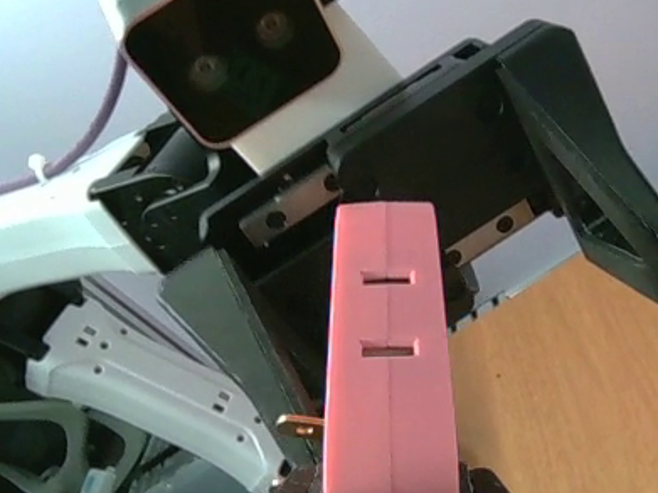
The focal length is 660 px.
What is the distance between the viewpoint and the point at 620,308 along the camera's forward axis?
0.566 metres

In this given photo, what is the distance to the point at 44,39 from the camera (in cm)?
65.7

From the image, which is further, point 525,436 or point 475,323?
point 475,323

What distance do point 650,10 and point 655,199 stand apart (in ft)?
1.869

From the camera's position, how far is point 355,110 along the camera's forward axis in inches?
7.54

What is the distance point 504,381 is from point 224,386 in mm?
273

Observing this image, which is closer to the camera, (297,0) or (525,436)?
(297,0)

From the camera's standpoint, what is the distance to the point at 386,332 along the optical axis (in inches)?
3.56

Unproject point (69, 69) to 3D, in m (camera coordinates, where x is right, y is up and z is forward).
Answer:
(-0.250, 0.171, 0.671)

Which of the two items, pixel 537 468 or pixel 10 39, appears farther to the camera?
pixel 10 39

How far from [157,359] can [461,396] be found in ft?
1.005

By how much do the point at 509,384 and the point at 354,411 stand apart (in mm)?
558

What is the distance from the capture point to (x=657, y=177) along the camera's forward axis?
0.688m

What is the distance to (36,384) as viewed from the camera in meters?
0.459

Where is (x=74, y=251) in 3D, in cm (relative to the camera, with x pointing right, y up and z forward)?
(-13.1, -0.3, 35.6)

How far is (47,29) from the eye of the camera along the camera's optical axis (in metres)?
0.652

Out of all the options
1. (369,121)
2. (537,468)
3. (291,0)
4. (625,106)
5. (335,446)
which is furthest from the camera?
(625,106)

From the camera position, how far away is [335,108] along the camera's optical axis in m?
0.192

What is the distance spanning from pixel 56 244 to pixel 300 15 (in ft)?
0.815

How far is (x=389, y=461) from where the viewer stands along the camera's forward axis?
3.08 inches

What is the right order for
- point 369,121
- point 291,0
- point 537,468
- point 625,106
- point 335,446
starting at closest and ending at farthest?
point 335,446 < point 291,0 < point 369,121 < point 537,468 < point 625,106

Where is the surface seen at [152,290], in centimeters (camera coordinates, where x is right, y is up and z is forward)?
(-20.6, -5.2, 79.9)

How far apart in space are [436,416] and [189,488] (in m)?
0.930
